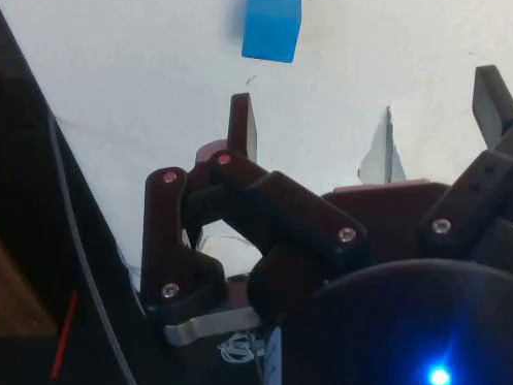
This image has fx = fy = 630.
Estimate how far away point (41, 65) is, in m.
0.654
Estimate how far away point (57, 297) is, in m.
2.043
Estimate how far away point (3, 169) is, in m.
1.835
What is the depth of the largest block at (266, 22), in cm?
56.2
